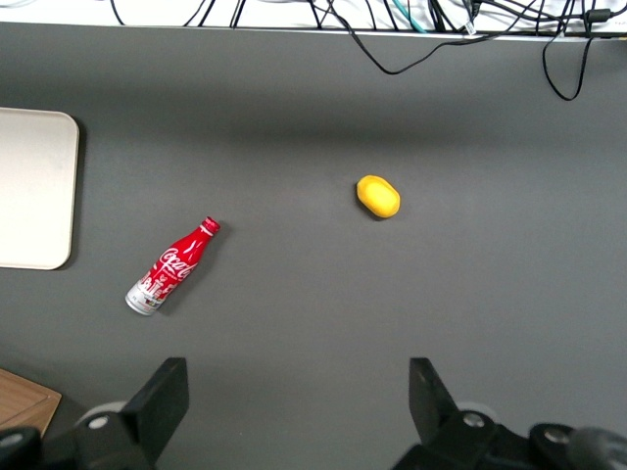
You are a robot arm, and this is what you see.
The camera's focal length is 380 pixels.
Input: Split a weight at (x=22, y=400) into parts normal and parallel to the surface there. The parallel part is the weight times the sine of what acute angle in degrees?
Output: 88
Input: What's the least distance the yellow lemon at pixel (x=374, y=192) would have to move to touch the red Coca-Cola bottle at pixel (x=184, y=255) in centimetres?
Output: 23.8
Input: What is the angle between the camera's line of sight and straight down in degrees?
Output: 2
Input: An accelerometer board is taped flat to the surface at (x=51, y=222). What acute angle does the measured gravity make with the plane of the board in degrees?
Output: 90
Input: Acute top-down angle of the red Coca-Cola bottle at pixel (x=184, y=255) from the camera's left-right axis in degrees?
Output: 48
